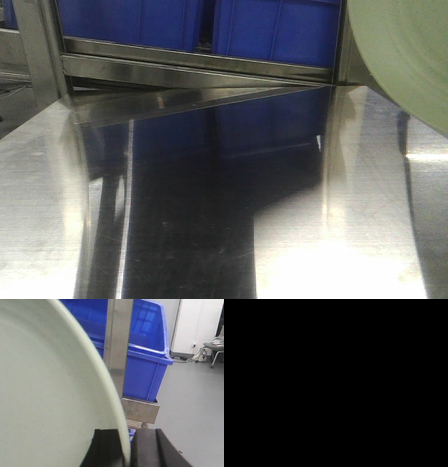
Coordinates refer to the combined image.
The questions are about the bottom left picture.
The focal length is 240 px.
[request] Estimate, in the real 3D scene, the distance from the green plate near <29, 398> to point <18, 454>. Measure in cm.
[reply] Approx. 3.9 centimeters.
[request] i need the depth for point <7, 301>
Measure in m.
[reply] Approx. 0.136 meters.
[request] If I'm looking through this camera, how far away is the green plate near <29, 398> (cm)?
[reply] Approx. 15.8 centimeters.
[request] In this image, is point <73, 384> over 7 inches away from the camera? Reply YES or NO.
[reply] NO.
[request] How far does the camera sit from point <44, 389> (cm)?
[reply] Approx. 15.4 centimeters.
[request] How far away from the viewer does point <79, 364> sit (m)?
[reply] Approx. 0.117 meters.
